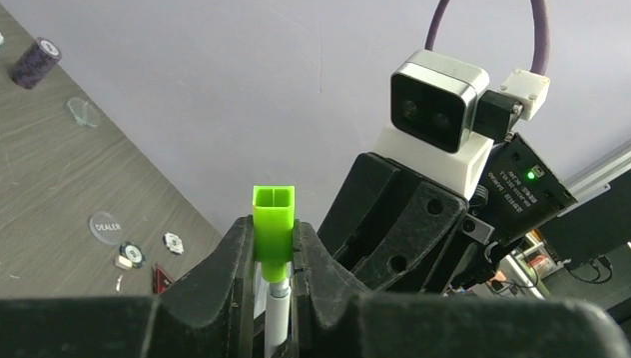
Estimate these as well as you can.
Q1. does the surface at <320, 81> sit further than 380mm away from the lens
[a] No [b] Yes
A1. [b] Yes

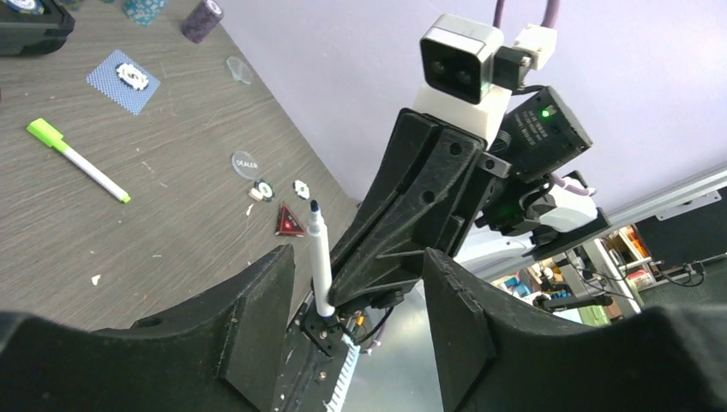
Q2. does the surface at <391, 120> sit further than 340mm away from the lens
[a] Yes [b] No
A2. [a] Yes

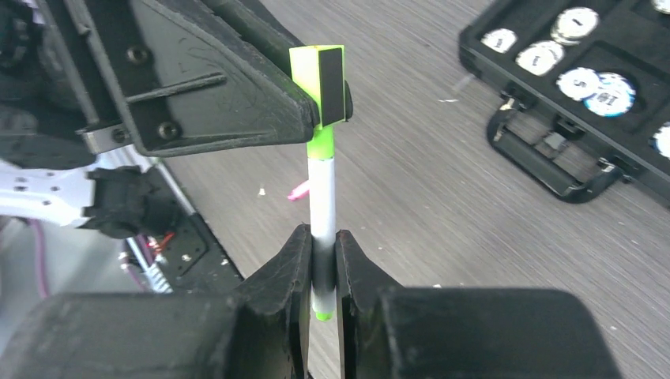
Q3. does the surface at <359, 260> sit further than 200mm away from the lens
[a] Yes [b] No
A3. [b] No

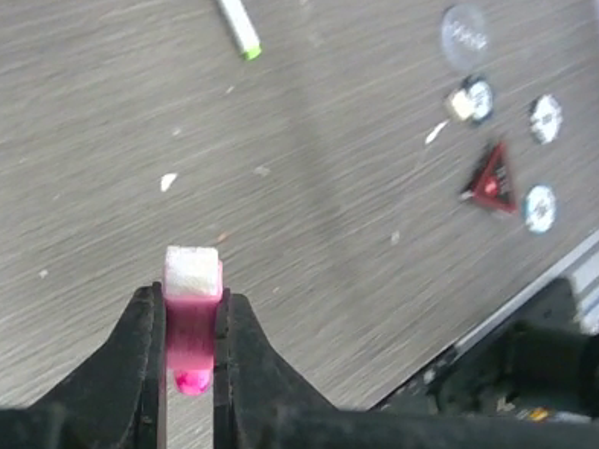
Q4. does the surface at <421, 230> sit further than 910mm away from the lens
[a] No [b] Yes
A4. [a] No

